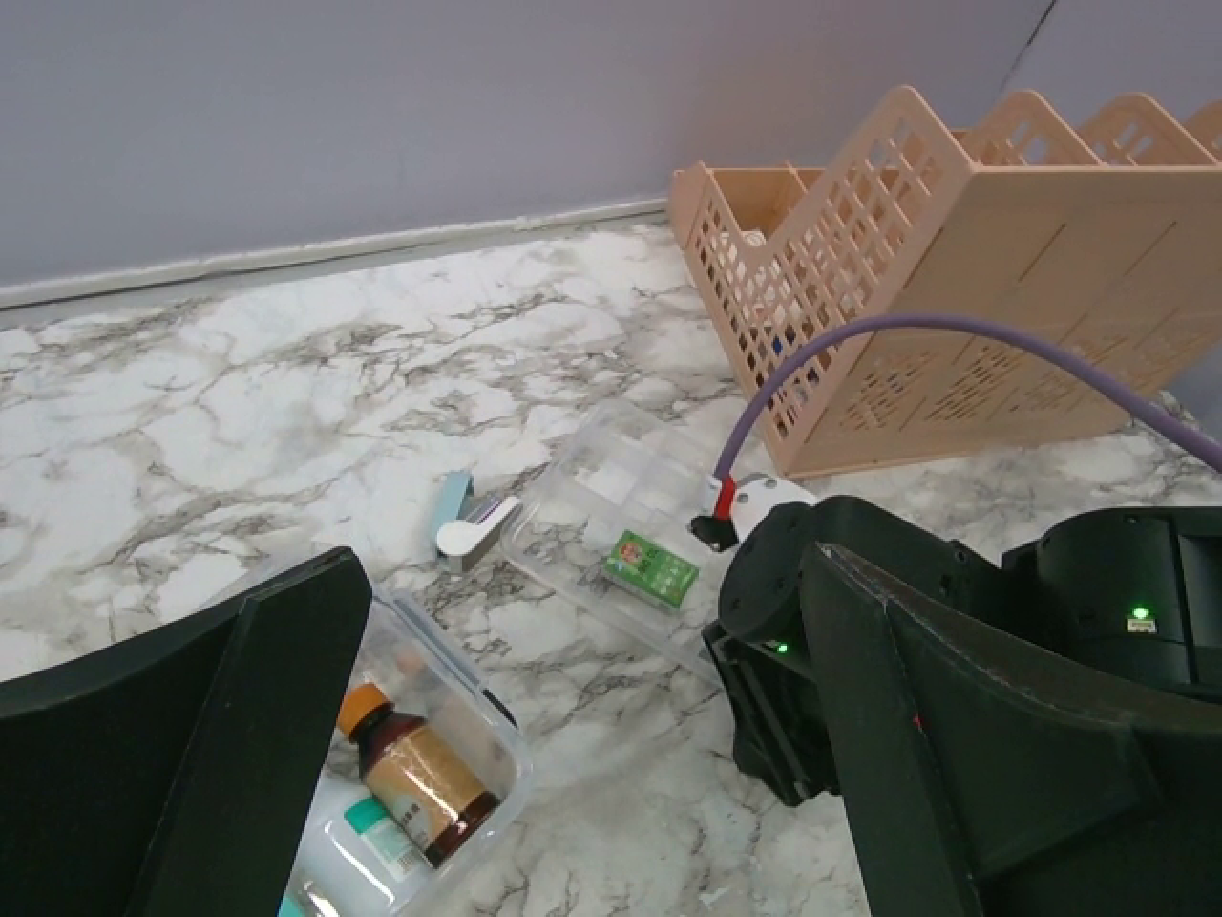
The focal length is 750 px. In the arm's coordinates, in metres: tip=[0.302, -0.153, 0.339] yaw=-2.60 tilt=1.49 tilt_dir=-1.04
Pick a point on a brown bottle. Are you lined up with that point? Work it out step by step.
Brown bottle: at (417, 772)
Where the gripper would land if lowered straight down: (506, 834)
Error right in the picture ≈ -0.048 m
Error up in the picture ≈ 0.023 m
Picture right, in the arm's axes = (cos(yaw), sin(yaw)) = (cos(-2.60), sin(-2.60)) = (-0.857, -0.516)
Picture up, in the arm's axes = (-sin(yaw), cos(yaw)) = (0.516, -0.857)
Move = error right · picture right + error up · picture up = -0.048 · (-0.857, -0.516) + 0.023 · (0.516, -0.857) = (0.053, 0.005) m
Goal = tip + move = (0.302, -0.153) + (0.053, 0.005) = (0.355, -0.148) m
Distance to move = √(0.053² + 0.005²) = 0.053 m
Lined up (within 0.02 m)? 0.053 ≥ 0.02, so no
